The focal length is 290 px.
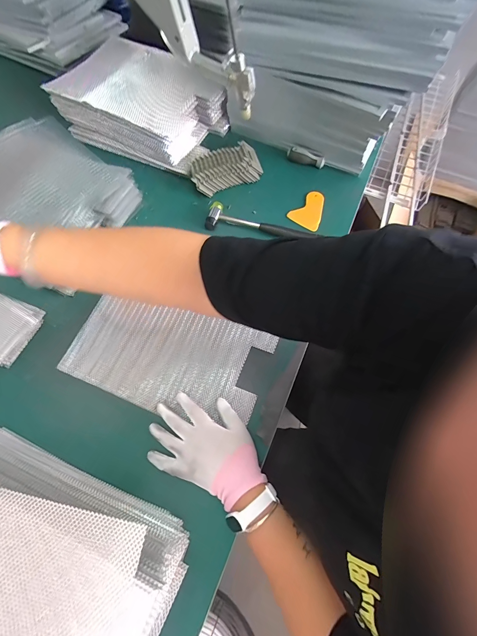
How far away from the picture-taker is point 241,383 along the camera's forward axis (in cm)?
48.3

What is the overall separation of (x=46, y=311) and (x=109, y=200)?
24.2cm

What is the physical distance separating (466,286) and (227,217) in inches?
19.03

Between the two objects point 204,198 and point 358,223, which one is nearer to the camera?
point 204,198

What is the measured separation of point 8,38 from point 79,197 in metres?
0.564

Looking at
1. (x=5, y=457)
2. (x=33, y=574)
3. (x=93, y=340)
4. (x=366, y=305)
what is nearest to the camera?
(x=366, y=305)

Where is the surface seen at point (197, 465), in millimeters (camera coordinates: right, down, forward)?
(-58, 208, 407)

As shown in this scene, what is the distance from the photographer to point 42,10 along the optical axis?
70.4 centimetres

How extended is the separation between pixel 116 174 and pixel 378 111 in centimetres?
50.8

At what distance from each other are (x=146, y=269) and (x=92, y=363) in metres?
0.255

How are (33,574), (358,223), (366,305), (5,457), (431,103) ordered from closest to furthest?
(366,305) < (33,574) < (5,457) < (431,103) < (358,223)

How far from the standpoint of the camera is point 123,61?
2.139 feet

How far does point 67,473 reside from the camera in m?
0.410

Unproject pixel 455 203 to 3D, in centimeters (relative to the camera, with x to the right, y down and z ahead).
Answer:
(81.1, -42.7, 108.0)

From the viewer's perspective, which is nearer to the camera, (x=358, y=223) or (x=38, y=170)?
(x=38, y=170)

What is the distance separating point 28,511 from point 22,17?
1070 millimetres

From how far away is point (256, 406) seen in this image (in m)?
0.471

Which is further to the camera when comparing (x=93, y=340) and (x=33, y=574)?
(x=93, y=340)

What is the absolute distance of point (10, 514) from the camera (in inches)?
11.50

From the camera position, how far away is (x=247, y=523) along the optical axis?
1.184ft

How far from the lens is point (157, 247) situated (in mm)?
314

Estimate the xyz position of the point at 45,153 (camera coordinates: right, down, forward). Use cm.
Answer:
(-37.9, -32.4, 56.8)

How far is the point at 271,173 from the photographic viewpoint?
0.670 meters
